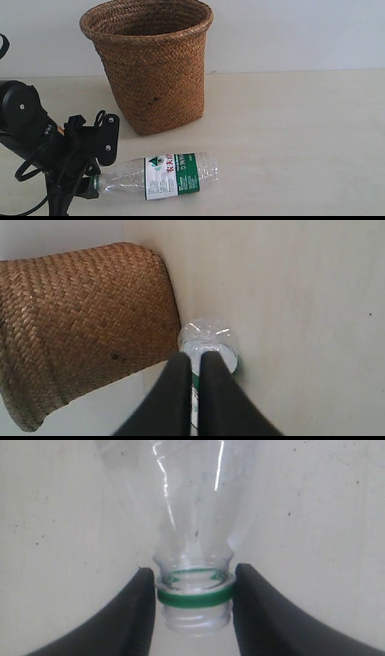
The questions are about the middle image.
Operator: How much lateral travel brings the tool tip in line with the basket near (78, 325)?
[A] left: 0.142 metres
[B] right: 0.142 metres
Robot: [A] left: 0.142 metres
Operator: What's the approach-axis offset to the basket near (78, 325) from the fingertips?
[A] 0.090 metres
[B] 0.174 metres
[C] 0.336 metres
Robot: [C] 0.336 metres
